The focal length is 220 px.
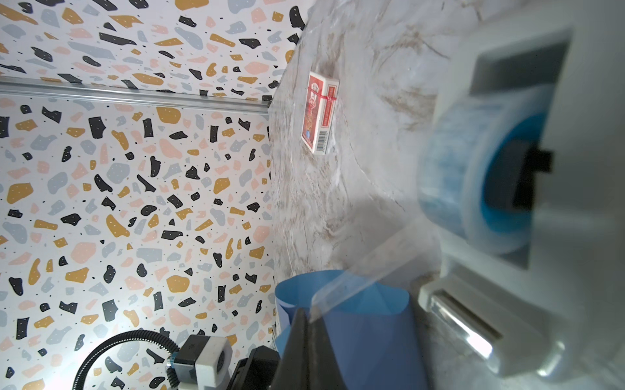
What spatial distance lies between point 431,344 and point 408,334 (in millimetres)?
24

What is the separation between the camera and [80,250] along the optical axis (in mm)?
624

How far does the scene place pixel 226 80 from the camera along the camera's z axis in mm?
611

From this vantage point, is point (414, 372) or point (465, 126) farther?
point (414, 372)

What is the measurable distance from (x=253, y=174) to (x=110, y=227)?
43.8 centimetres

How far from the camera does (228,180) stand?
743 millimetres

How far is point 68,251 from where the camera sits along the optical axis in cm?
61.5

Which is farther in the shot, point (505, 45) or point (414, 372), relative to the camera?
point (414, 372)

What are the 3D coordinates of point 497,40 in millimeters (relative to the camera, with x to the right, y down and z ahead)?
(57, -44, 66)

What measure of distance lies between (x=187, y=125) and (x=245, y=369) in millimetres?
667

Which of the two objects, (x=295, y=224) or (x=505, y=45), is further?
(x=295, y=224)

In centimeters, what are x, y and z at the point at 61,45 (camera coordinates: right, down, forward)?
(-50.6, -28.3, 44.8)

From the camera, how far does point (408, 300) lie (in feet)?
0.49

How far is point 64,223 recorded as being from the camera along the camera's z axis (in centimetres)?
61.1

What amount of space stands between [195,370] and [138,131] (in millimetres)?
683

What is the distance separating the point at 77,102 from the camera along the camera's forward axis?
1.991ft

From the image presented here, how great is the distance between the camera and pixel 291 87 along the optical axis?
458mm

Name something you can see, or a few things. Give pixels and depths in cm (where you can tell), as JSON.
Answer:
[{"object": "red card pack", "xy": [319, 114], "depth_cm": 27.5}, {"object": "tape roll", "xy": [449, 175], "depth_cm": 6.8}, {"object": "clear tape strip", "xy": [355, 273]}, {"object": "grey tape dispenser", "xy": [541, 270], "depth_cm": 6.9}]
